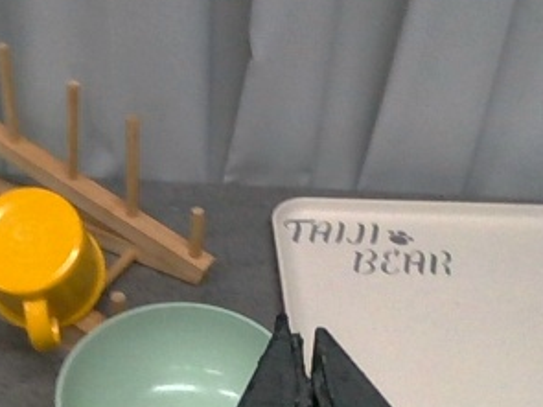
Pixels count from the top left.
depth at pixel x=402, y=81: 632 mm
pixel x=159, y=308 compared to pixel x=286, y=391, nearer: pixel x=286, y=391
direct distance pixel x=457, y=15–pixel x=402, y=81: 68 mm
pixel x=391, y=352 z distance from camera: 522 mm
